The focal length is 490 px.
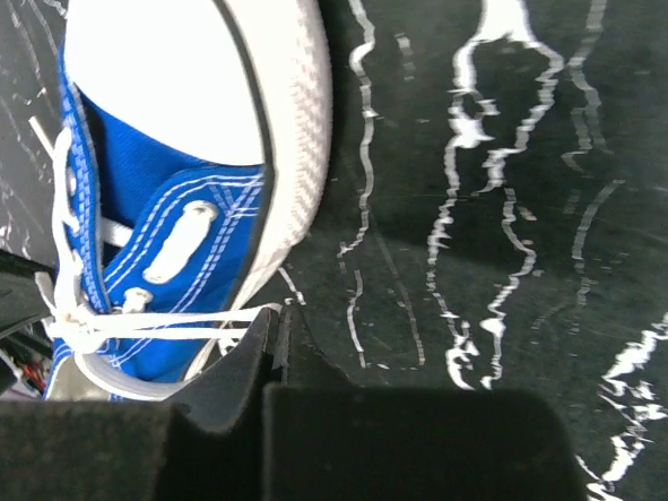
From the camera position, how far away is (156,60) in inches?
4.73

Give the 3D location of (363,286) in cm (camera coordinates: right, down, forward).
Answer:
(1.1, 1.4, 18.9)

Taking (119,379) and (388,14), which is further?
(119,379)

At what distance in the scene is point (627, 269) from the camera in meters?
0.14

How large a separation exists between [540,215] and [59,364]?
0.21 metres

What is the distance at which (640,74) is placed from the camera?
0.11 meters

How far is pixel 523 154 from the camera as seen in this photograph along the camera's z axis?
0.13 metres

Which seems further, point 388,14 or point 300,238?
point 300,238

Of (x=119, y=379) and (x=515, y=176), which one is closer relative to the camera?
(x=515, y=176)

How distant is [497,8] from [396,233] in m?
0.07

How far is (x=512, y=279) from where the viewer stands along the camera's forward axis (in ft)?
0.51

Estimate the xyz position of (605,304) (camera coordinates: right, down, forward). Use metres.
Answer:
(0.079, 0.016, 0.146)

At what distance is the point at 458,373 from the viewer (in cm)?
19.1

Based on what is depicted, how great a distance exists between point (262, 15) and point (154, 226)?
0.237ft

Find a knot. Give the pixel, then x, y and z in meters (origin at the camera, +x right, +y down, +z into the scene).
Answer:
[68,324], at (-0.100, 0.028, 0.177)

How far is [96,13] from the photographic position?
0.12 meters

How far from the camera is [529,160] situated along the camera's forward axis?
13.3cm

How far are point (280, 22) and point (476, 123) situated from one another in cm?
5.7
